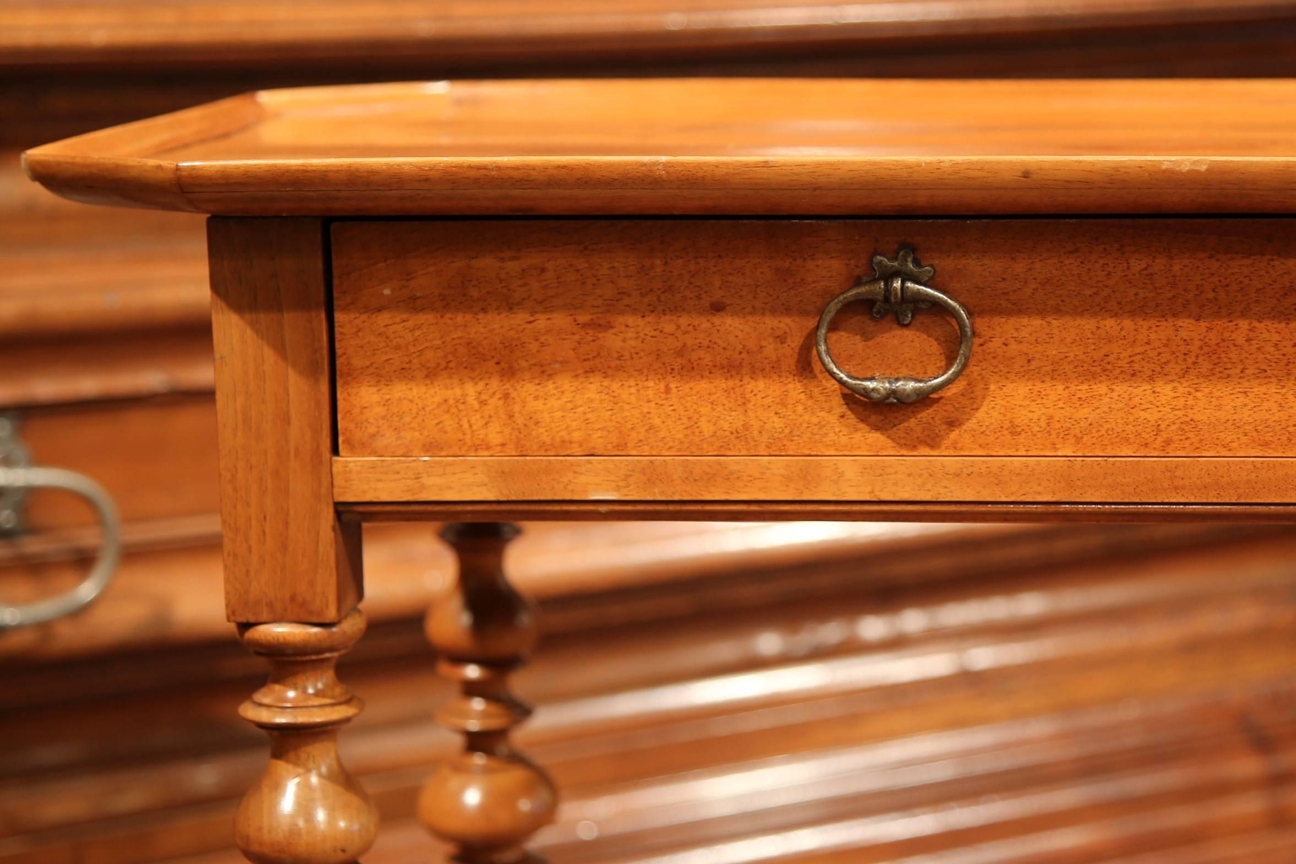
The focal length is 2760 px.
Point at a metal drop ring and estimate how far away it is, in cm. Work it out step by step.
Location: (904, 305)
Edges: (815, 341), (974, 333)
Apparent span = √((974 - 815)² + (341 - 333)²) = 159 px
True span ≈ 6.5 cm
Depth = focal length × true span / apparent span = 2760 × 6.5 / 159 = 112.8 cm
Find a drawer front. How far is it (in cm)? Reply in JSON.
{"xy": [1016, 283], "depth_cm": 113.1}
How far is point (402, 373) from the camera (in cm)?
114.2
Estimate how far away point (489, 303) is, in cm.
113.5
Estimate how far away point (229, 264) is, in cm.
113.2
